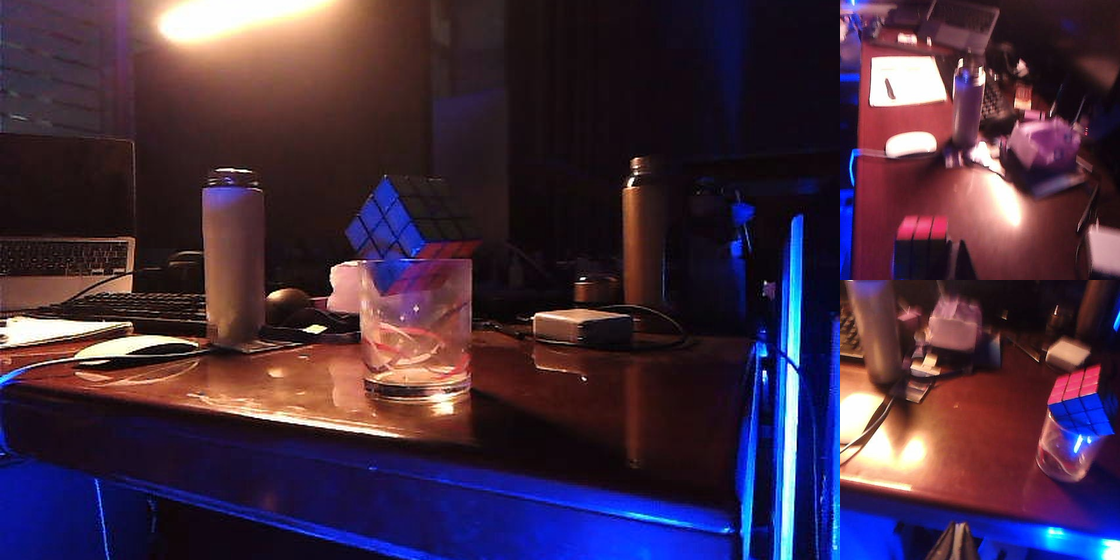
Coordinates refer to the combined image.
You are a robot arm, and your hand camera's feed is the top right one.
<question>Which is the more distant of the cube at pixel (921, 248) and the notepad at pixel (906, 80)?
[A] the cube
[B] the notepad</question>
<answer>B</answer>
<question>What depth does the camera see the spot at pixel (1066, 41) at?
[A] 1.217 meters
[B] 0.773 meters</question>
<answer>B</answer>
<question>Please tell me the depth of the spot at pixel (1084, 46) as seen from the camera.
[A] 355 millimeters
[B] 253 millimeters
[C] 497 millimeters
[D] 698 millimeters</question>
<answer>D</answer>
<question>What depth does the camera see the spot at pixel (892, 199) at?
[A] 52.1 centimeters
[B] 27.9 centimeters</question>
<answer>A</answer>
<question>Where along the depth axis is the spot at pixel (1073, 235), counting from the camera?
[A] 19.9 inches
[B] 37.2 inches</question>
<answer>A</answer>
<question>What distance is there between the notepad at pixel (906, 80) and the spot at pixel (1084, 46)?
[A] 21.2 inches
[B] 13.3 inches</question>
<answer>A</answer>
